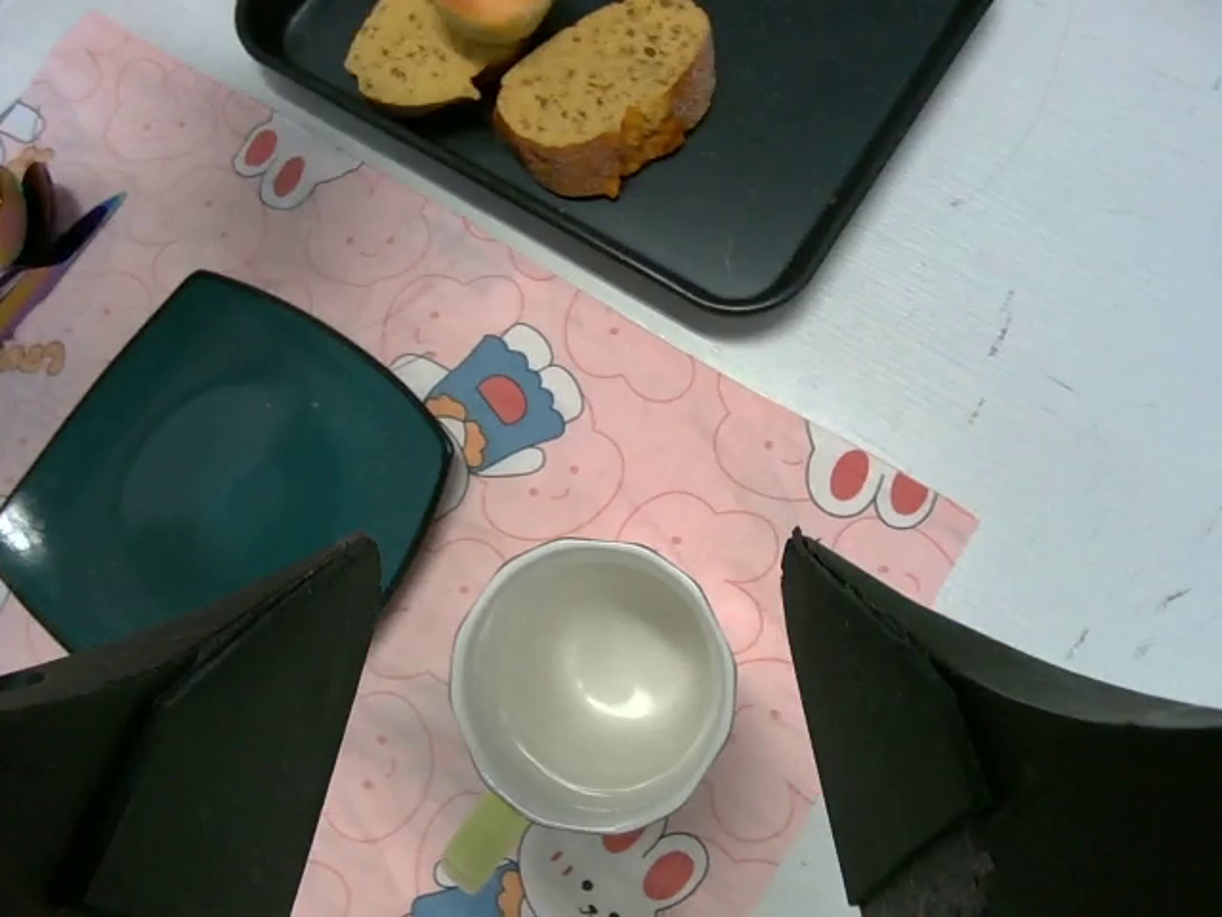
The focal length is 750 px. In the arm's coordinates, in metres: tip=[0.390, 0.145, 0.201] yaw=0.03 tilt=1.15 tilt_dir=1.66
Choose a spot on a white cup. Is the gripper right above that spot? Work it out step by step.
White cup: pixel (592, 677)
Going straight down, the gripper lands at: (643, 609)
Gap right in the picture ≈ -0.023 m
Gap up in the picture ≈ -0.026 m
Picture right, in the arm's axes = (cos(yaw), sin(yaw)) = (cos(0.03), sin(0.03)) = (1.000, 0.030)
Picture up, in the arm's axes = (-sin(yaw), cos(yaw)) = (-0.030, 1.000)
Move = gap right × picture right + gap up × picture up = -0.023 × (1.000, 0.030) + (-0.026) × (-0.030, 1.000) = (-0.022, -0.027) m
Target = tip + move = (0.390, 0.145) + (-0.022, -0.027) = (0.368, 0.118) m
Distance to move = √((-0.022)² + (-0.027)²) = 0.035 m
Lined up (within 0.02 m)? 0.035 ≥ 0.02, so no
